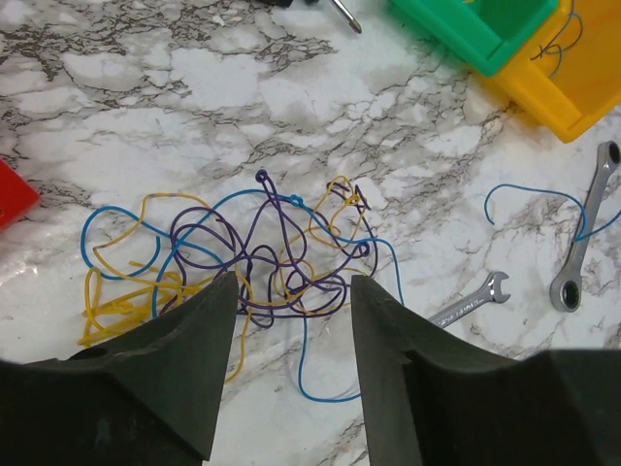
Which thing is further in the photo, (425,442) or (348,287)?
(348,287)

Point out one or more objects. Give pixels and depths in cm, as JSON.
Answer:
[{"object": "marble tabletop", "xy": [195, 97], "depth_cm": 24.2}]

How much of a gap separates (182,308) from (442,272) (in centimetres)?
26.3

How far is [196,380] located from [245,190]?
174 mm

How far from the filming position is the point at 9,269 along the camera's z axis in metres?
0.191

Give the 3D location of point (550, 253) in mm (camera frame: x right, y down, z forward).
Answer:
(248, 17, 393)

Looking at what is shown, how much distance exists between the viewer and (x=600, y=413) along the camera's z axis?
31 millimetres

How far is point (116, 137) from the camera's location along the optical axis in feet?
0.718

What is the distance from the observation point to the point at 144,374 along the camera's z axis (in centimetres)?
6.2

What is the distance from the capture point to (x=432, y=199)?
325 millimetres

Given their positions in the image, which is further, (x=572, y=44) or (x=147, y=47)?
(x=572, y=44)

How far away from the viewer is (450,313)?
0.319 meters

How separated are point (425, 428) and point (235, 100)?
239mm

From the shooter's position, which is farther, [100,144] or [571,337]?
[571,337]

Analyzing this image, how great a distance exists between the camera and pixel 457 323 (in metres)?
0.324

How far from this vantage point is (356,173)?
292mm

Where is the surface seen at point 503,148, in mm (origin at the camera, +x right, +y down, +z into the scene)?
(189, -89, 375)

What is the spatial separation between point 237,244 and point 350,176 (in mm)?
103
